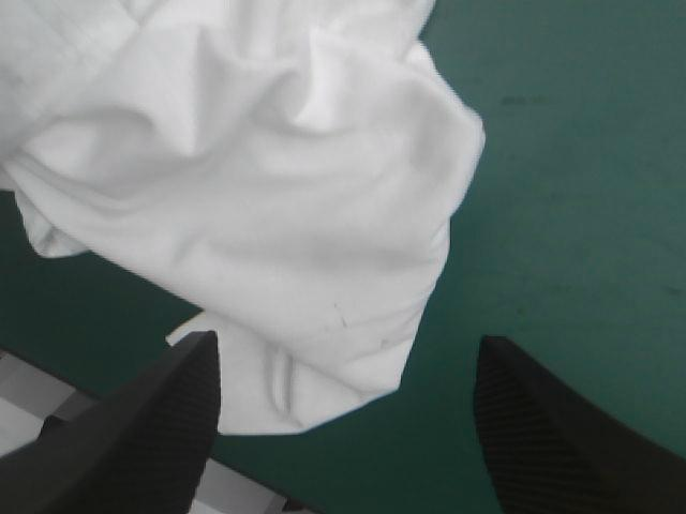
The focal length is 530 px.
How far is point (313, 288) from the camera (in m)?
0.24
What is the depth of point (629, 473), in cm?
6.9
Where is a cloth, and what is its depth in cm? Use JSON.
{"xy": [265, 155], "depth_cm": 22.6}
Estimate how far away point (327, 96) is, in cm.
22.2
